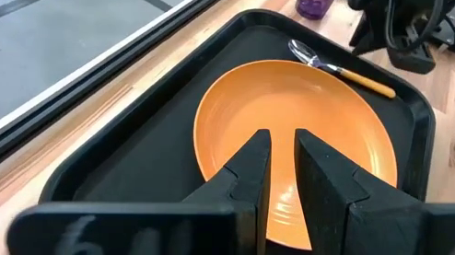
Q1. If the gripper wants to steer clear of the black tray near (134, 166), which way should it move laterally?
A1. Right.

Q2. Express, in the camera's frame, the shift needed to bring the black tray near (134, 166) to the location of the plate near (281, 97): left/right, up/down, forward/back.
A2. Right: 167 millimetres; up: 73 millimetres; forward: 103 millimetres.

